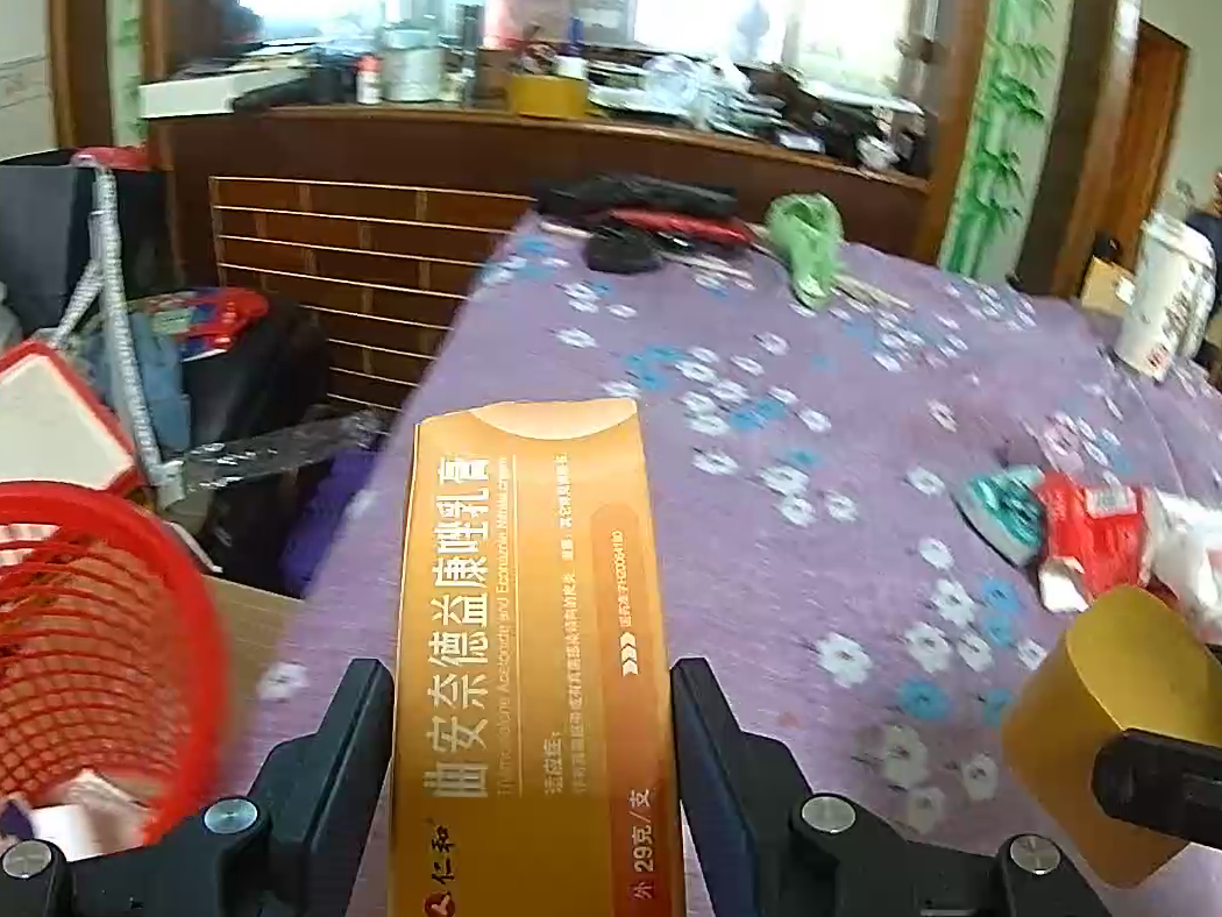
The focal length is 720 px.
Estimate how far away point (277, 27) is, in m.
1.03
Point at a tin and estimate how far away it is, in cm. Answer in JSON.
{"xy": [1063, 750], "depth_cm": 11.3}
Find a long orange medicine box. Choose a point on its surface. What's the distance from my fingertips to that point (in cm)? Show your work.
Where the fingertips would meet: pixel (529, 678), depth ≈ 13.1 cm
Long orange medicine box: pixel (528, 683), depth ≈ 11.3 cm
Ahead = object depth - fingertip depth = 11.3 - 13.1 = -1.8 cm
Right of the fingertips ≈ 0.0 cm
Down from the fingertips ≈ -0.4 cm
Distance = sqrt(ahead^2 + right^2 + down^2) = sqrt((-1.8)^2 + 0.0^2 + (-0.4)^2) = 1.8 cm
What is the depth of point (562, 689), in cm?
11.2
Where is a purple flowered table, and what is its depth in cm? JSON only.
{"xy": [767, 439], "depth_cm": 38.8}
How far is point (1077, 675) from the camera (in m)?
0.11
